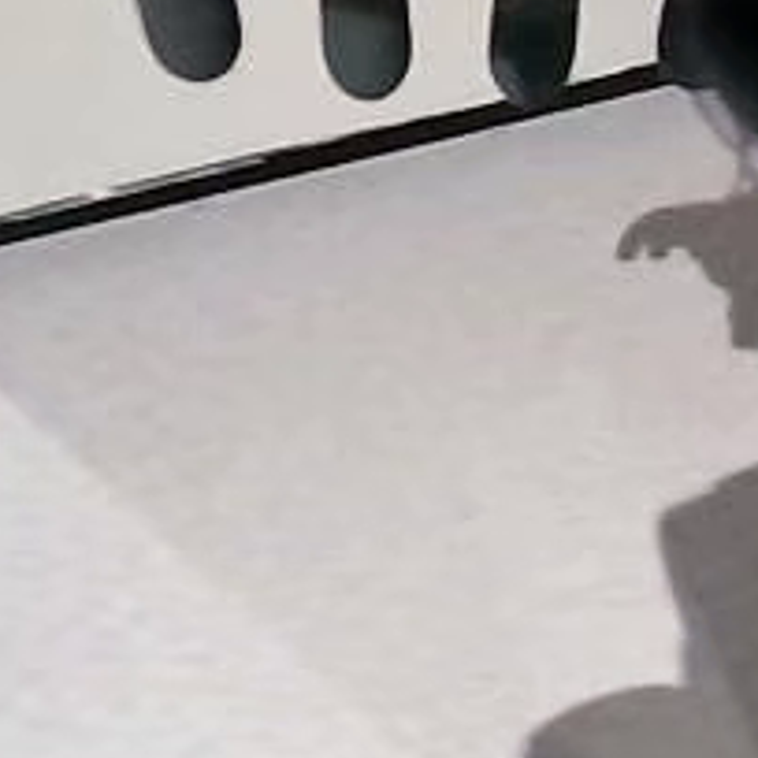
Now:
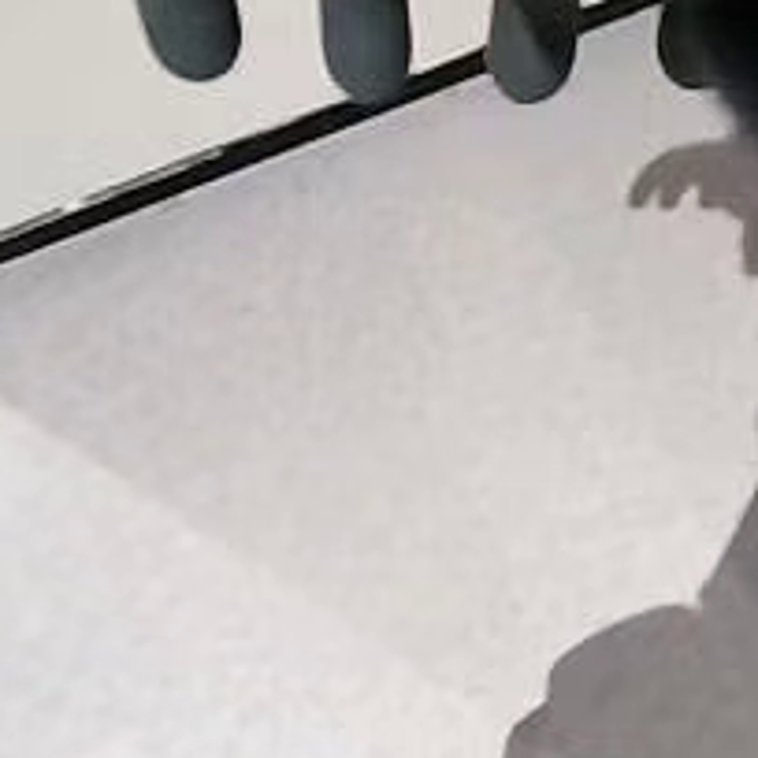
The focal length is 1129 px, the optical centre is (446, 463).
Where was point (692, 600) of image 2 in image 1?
[672, 685]
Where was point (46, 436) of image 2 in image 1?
[31, 429]
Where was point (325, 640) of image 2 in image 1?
[286, 681]
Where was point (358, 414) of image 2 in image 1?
[354, 452]
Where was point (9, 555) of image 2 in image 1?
out of view
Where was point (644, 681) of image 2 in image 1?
out of view
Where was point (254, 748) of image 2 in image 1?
out of view
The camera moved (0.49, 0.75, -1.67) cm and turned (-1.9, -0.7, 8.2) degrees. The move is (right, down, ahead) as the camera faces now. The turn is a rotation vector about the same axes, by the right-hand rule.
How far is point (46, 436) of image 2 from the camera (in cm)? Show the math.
Same point in image 1: (31, 429)
Lens distortion: small
Corrected for the turn = (31, 429) rotated by (1.9, 0.7, -8.2) degrees = (43, 450)
Shift in y = 450 − 436 = 14 px
Pixels from centre = 450 − 463 = -13 px
Depth = (focal length × move down − pixels from centre × move ahead) / shift = (1129 × 0.75 − (-13) × (-1.67)) / 14 = (846.75 − 21.71) / 14 = 825.04 / 14 = 58.9 cm
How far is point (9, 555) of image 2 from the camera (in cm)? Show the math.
Same point in image 1: out of view, so can't triangulate
Estimated depth ≈ 56.8 cm
